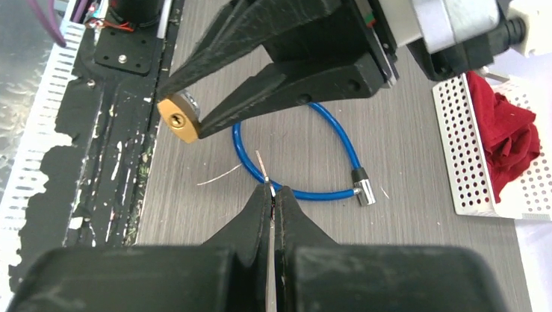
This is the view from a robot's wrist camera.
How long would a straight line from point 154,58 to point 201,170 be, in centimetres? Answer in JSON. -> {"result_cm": 17.7}
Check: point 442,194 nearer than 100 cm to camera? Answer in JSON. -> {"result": true}
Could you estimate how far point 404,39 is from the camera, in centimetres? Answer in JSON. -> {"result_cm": 15.7}
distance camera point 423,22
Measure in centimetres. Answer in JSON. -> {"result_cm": 10.9}
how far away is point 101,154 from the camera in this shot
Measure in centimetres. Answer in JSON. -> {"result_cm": 39.6}
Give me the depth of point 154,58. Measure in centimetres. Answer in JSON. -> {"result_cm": 46.2}
